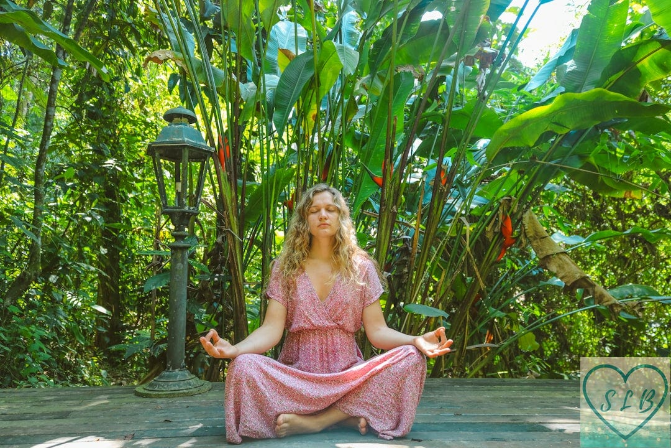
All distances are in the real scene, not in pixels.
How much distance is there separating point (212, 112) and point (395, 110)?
0.85m

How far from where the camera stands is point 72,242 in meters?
3.79

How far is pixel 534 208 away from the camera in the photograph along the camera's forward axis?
11.6 ft

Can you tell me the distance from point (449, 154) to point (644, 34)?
1271 mm

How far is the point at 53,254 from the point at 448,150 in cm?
261

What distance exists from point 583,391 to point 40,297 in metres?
3.22

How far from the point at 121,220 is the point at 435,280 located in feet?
8.27

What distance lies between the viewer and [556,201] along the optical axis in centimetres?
440

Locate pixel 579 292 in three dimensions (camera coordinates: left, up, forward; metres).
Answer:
(-1.38, -0.39, 2.98)

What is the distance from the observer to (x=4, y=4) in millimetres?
2029

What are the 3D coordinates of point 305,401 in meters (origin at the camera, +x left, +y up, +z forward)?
(0.10, -0.58, 1.71)

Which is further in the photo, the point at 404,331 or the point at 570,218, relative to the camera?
the point at 570,218

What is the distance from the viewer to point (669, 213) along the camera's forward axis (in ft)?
13.9

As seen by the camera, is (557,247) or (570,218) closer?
(557,247)

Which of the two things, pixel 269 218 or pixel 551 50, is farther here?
pixel 551 50

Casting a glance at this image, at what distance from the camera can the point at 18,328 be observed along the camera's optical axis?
302 centimetres

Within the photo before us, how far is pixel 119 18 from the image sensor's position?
3.73 m

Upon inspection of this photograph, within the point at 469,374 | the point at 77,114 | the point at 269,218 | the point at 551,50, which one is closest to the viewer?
the point at 269,218

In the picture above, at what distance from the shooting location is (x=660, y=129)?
2361 millimetres

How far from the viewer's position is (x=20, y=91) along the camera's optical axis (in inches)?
136

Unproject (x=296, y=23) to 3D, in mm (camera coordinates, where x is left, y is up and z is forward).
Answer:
(174, 881, 2320)

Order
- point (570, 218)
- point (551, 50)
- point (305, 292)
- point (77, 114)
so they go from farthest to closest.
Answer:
point (551, 50) → point (570, 218) → point (77, 114) → point (305, 292)

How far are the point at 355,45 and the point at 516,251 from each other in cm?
161
